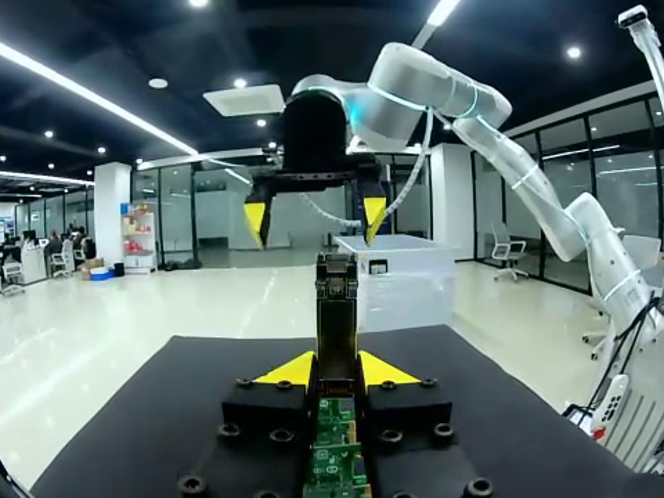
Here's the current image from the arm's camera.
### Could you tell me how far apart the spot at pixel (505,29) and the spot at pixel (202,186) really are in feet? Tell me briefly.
roughly 18.7 feet

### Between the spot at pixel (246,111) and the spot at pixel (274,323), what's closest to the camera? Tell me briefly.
Closer: the spot at pixel (274,323)

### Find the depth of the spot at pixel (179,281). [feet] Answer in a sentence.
It's 15.1 feet away.

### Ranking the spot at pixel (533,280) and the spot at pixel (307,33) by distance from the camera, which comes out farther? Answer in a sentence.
The spot at pixel (533,280) sits farther back.

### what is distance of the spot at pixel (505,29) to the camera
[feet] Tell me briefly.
Looks like 5.7 feet.

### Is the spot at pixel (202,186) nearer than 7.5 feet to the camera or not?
no

